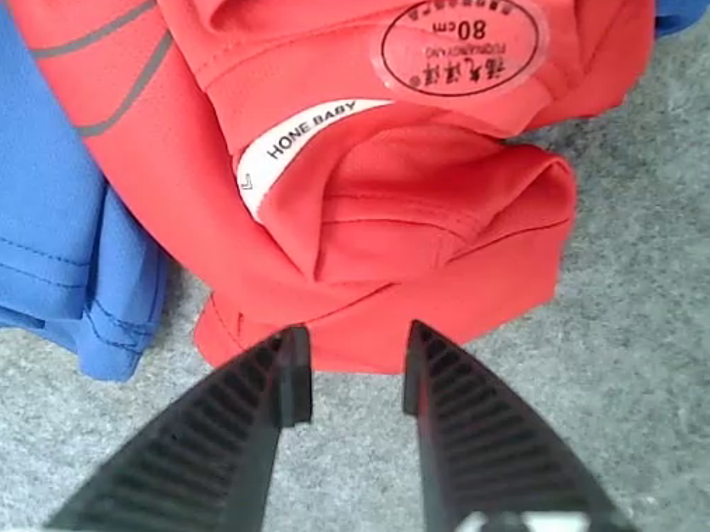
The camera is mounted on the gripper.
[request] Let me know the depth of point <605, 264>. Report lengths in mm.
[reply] About 193 mm.
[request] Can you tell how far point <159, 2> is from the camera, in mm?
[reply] About 124 mm.
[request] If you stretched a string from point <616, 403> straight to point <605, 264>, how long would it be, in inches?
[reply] About 2.0 in.
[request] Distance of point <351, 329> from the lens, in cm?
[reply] About 16.7 cm.
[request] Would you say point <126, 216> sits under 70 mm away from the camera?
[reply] No.
